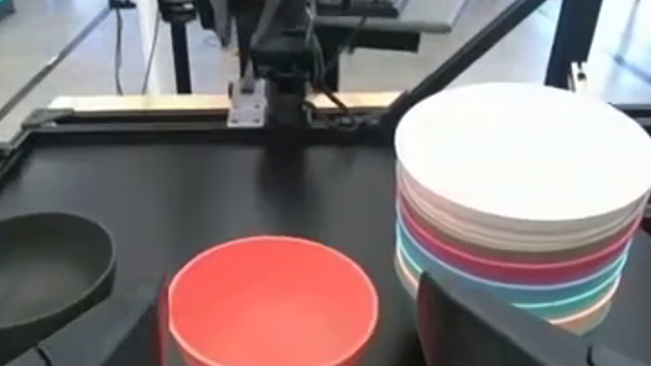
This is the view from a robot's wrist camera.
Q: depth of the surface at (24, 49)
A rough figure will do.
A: 399 cm
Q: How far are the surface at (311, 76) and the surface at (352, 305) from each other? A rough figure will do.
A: 44 cm
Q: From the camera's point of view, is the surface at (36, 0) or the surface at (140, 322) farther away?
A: the surface at (36, 0)
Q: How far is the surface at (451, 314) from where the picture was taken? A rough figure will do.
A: 10 cm
